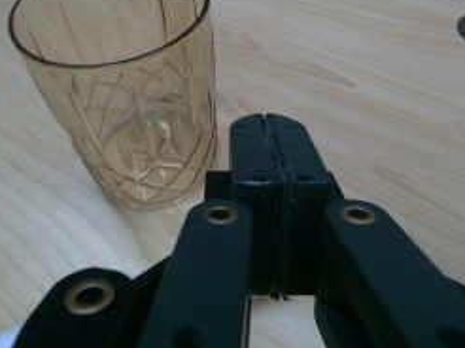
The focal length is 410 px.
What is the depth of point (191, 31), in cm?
15.2
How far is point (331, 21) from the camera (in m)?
0.31
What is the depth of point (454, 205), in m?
0.20
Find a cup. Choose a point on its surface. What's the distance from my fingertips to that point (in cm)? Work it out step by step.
Where the fingertips would meet: at (262, 154), depth ≈ 11.2 cm
Cup: at (108, 23), depth ≈ 20.4 cm
Forward = object depth - fingertip depth = 20.4 - 11.2 = 9.2 cm
Right of the fingertips ≈ -6.9 cm
Down from the fingertips ≈ -5.8 cm
Total distance = sqrt(forward^2 + right^2 + down^2) = sqrt(9.2^2 + (-6.9)^2 + (-5.8)^2) = 12.9 cm
